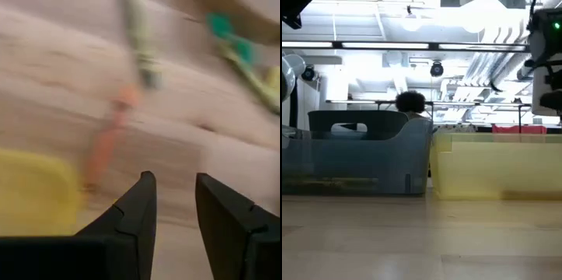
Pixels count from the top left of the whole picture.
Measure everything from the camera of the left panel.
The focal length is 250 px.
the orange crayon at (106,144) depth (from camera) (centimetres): 18.4
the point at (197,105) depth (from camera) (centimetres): 20.1
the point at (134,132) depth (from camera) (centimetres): 19.0
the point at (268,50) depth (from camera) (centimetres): 21.6
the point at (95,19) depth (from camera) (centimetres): 19.1
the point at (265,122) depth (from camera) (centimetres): 21.1
